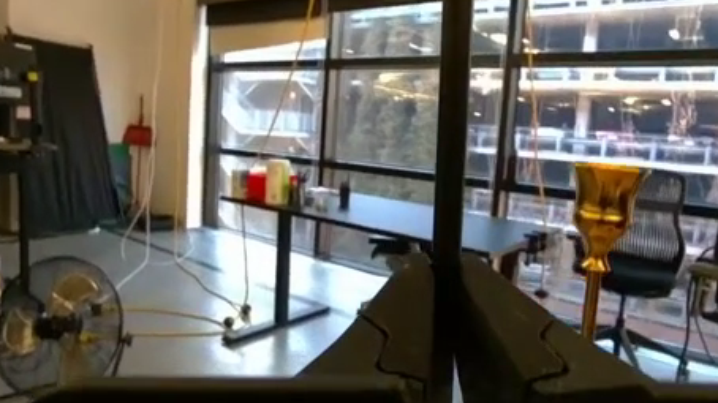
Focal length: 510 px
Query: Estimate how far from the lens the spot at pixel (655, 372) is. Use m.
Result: 2.612 m
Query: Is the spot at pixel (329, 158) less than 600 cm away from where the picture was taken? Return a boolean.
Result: True
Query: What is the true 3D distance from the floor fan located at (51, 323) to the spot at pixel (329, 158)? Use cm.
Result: 256.5 cm
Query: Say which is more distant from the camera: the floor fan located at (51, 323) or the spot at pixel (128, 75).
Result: The spot at pixel (128, 75)
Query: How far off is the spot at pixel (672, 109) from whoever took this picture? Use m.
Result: 2.815 m
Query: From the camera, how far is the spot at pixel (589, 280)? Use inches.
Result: 8.5 in
